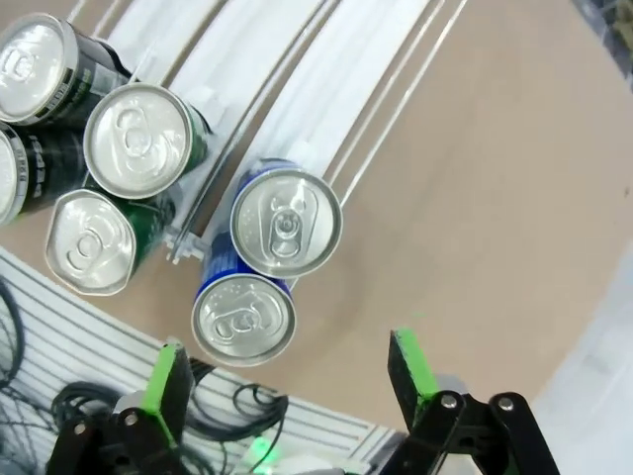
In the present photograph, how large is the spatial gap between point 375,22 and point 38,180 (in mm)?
280

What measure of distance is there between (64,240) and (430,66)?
31.6 cm

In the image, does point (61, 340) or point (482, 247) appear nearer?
point (482, 247)

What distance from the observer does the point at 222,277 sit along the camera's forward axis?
0.530ft

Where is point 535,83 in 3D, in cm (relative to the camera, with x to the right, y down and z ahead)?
(24.4, -18.0, 31.9)

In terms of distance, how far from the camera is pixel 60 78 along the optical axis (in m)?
0.116

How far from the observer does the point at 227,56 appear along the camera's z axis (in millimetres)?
251

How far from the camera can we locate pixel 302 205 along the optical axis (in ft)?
0.527

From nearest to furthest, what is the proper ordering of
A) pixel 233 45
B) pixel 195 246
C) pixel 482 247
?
pixel 233 45, pixel 195 246, pixel 482 247

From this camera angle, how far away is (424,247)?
341mm

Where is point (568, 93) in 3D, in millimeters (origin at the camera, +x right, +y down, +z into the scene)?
(305, -184, 332)

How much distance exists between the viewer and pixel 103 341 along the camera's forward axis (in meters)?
0.447

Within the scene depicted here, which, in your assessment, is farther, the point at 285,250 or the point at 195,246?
the point at 195,246

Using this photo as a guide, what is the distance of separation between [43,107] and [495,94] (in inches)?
14.66

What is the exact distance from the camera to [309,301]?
1.084ft

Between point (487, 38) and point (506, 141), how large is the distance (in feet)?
0.364

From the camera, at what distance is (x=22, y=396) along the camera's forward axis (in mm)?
430
